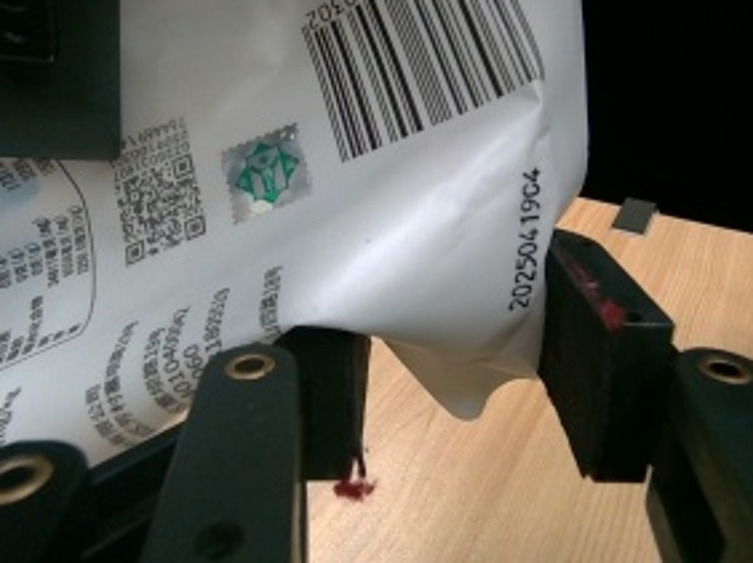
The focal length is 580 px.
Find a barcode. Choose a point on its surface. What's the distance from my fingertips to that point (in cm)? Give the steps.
Where the fingertips would meet: at (445, 281), depth: about 11.4 cm
Barcode: at (425, 52), depth: about 7.6 cm
Forward = object depth - fingertip depth = 7.6 - 11.4 = -3.8 cm
Right of the fingertips: about -0.6 cm
Down from the fingertips: about -3.2 cm
Straight-line distance = sqrt(forward^2 + right^2 + down^2) = sqrt((-3.8)^2 + (-0.6)^2 + (-3.2)^2) = 5.0 cm
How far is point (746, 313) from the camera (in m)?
0.297
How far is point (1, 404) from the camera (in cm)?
8.7
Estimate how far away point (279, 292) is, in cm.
7.5
